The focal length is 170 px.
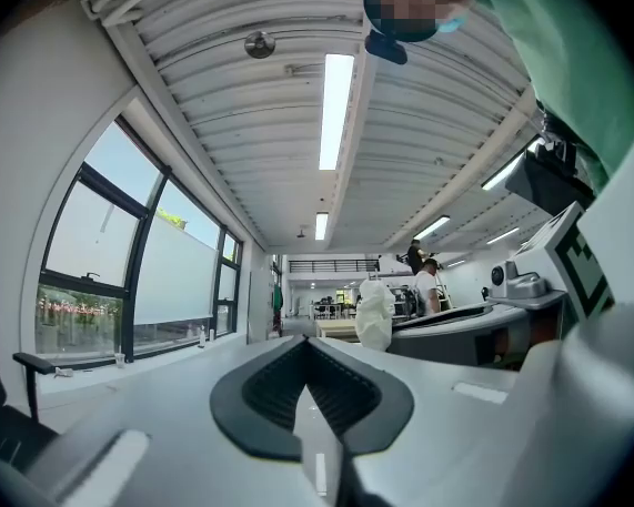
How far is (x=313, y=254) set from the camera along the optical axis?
5.10 meters

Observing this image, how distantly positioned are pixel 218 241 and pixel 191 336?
1.81 m

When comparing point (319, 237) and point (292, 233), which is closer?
point (319, 237)

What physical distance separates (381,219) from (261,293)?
3252 millimetres

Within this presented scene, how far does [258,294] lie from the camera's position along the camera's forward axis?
11.885 ft

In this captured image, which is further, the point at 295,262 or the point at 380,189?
the point at 295,262

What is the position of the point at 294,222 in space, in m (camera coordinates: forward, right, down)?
(3.825, -0.509, -0.725)

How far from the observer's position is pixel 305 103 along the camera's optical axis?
1.35 metres

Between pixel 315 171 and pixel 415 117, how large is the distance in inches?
57.50

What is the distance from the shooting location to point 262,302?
3.56 metres

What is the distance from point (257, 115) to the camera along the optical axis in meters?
1.42

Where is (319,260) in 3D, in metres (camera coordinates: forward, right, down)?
(5.487, 0.075, 0.218)

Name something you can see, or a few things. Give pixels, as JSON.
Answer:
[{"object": "tissue", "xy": [373, 314]}]

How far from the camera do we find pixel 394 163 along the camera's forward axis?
2.16 m

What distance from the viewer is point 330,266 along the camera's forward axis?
5405mm

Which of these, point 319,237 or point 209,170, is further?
point 319,237

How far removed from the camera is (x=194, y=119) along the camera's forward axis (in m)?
1.27

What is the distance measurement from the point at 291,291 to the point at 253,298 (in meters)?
1.91
